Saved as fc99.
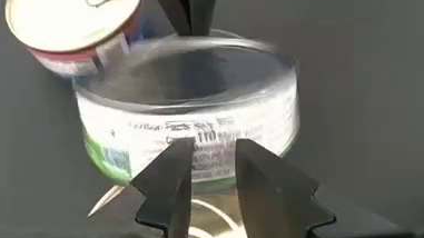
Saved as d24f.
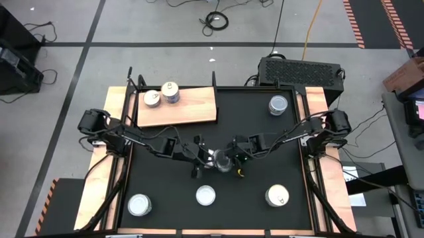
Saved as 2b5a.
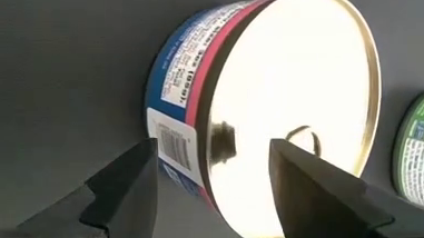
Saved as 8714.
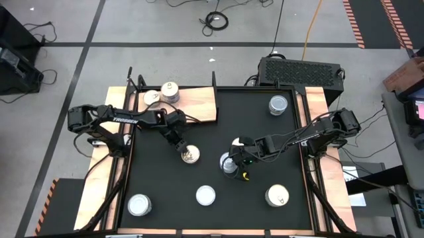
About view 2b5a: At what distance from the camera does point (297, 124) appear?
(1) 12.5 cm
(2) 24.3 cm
(1)
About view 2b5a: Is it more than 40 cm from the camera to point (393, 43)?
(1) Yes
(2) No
(2)
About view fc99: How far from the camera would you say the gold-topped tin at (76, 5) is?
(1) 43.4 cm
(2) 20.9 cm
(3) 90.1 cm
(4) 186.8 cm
(2)
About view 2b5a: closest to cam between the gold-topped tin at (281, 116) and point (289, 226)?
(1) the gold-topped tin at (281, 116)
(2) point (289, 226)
(2)
